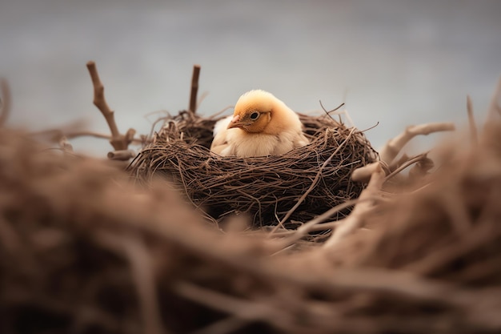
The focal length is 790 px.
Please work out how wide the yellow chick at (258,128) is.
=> It's about 6.9 centimeters across.
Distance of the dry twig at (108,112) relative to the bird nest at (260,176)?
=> Straight line: 15.1 centimeters.
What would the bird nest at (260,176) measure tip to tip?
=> Approximately 17.3 centimeters.
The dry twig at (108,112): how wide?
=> Looks like 0.8 centimeters.
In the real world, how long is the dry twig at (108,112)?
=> 7.6 centimeters or so.
